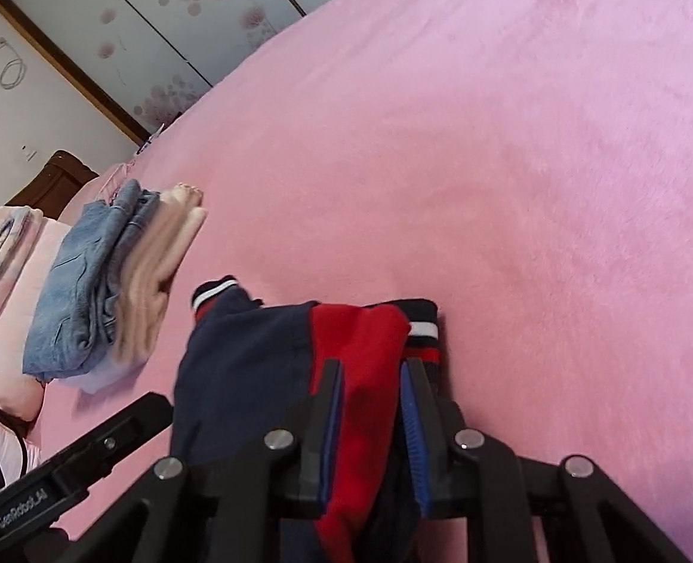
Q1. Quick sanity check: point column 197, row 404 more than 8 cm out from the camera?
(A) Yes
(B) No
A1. (A) Yes

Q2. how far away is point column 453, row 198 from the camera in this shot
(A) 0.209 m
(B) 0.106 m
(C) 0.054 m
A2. (A) 0.209 m

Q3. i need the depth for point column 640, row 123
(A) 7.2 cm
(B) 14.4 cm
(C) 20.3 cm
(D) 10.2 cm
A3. (B) 14.4 cm

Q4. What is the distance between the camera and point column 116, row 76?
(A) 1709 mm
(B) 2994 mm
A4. (A) 1709 mm

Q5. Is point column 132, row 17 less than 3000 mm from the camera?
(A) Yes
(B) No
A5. (A) Yes

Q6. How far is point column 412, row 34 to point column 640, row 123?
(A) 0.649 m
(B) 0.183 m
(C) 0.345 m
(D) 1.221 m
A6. (C) 0.345 m

